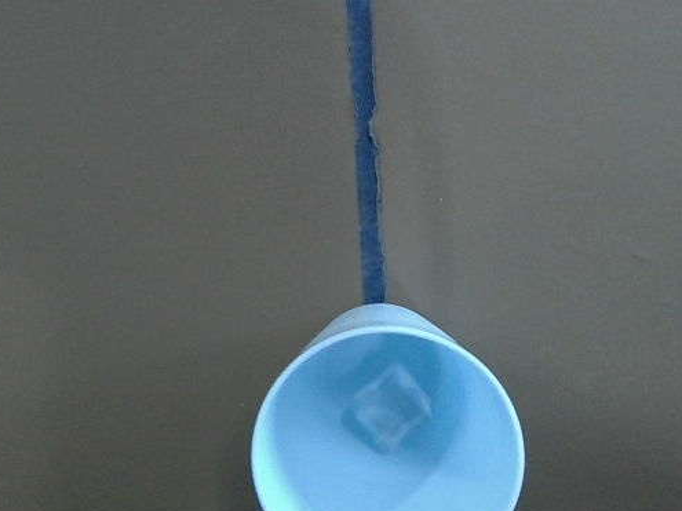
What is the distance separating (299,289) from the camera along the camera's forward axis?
0.26 meters

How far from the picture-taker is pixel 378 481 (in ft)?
0.77

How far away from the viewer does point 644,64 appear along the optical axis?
24.4 centimetres

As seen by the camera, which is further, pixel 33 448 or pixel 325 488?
pixel 33 448

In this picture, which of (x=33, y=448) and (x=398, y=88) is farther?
(x=33, y=448)

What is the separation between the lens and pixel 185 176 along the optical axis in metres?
0.26

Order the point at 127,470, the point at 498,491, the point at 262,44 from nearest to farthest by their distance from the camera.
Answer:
the point at 498,491 → the point at 262,44 → the point at 127,470

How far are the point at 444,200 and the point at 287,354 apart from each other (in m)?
0.09

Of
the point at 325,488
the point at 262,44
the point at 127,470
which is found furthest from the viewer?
the point at 127,470

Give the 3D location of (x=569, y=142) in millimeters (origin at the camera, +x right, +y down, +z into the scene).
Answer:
(90, -44, 250)

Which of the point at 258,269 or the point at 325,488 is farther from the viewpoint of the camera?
the point at 258,269

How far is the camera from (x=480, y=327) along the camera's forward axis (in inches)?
10.26

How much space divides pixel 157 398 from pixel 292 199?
0.334 ft

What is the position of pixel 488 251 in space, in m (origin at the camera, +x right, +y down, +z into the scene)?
(0.059, -0.002, 0.256)

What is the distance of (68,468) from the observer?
0.28 m

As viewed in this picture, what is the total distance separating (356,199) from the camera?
0.26 meters

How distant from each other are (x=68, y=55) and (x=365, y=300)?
0.16m

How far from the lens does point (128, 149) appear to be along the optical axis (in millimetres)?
256

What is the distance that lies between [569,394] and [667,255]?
2.67 inches

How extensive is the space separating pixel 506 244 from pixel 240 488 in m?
0.15

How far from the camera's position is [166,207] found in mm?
259

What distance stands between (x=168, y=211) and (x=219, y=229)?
0.073 ft

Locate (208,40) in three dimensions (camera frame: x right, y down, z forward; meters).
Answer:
(-0.053, -0.085, 0.249)
